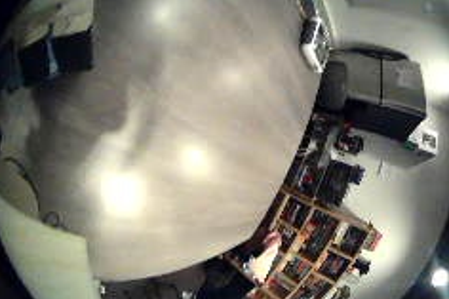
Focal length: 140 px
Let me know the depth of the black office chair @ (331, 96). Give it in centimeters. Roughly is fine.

About 110 centimetres.

